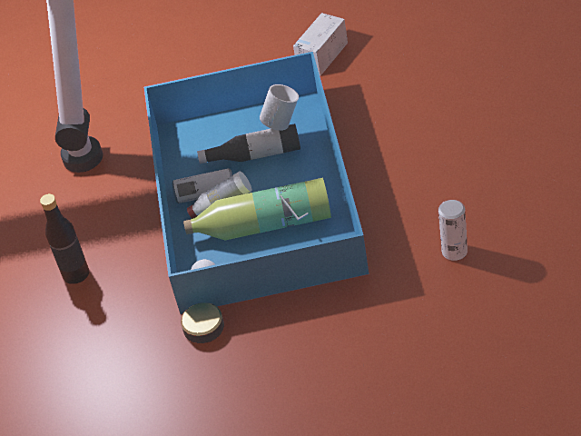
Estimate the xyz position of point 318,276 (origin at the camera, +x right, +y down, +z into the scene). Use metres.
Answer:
(0.057, 0.121, 2.759)

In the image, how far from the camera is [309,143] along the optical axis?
3.070 m

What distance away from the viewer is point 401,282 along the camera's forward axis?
108.27 inches

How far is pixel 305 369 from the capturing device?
2.632m

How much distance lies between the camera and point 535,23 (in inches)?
128.18

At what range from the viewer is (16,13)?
11.730ft

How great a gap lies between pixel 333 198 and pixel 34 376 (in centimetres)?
74.6

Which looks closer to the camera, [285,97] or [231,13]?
[285,97]

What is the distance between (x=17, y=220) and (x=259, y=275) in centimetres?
64.1

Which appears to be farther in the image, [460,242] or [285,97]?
[285,97]

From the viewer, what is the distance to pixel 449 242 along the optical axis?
8.949ft

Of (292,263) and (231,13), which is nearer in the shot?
(292,263)

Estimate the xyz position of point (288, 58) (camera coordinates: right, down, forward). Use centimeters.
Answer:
(-0.5, -36.9, 310.6)

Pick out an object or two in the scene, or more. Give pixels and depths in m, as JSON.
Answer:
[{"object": "box", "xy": [323, 40], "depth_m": 3.201}, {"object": "bottle", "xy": [221, 192], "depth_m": 2.899}]

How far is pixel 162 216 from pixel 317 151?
43.4 centimetres

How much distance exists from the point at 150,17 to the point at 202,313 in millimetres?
1061

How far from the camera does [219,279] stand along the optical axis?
2.717 meters

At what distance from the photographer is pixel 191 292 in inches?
107.48
